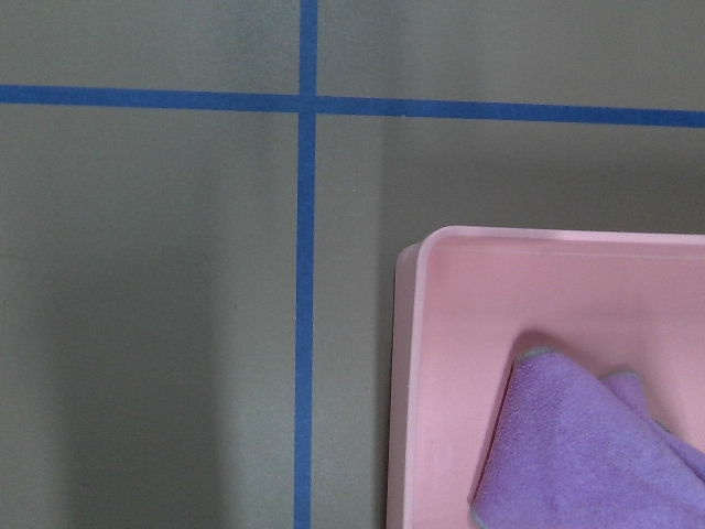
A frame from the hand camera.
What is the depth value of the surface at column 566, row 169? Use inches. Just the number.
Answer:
12.3
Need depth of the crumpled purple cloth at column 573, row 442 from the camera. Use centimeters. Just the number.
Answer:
26.9
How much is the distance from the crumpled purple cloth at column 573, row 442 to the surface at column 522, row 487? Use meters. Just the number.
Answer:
0.041
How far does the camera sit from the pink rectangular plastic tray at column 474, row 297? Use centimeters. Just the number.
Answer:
30.8
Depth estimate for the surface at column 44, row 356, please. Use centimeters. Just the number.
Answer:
29.1
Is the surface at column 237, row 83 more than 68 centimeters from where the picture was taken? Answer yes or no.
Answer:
no
